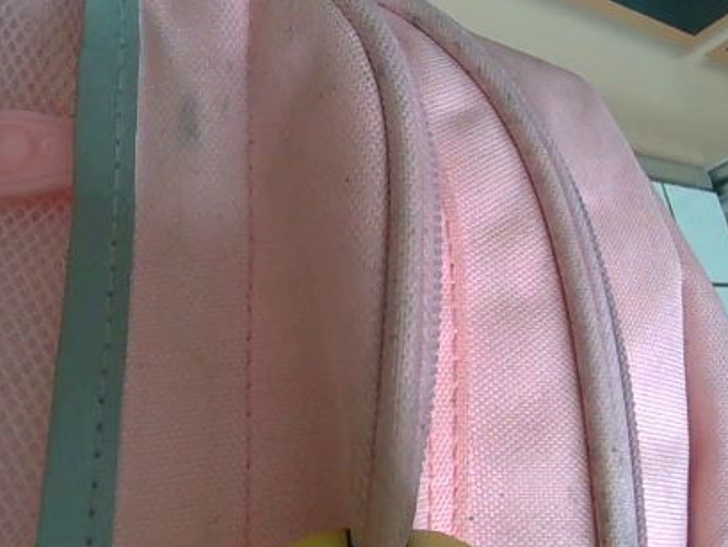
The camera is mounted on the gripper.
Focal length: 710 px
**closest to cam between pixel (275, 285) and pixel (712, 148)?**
pixel (275, 285)

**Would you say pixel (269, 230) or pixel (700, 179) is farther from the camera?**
pixel (700, 179)

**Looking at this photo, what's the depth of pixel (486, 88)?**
approx. 13cm

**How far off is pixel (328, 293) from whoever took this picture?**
approx. 10cm

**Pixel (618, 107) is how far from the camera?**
approx. 57cm

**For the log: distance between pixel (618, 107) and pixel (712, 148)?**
approx. 19cm

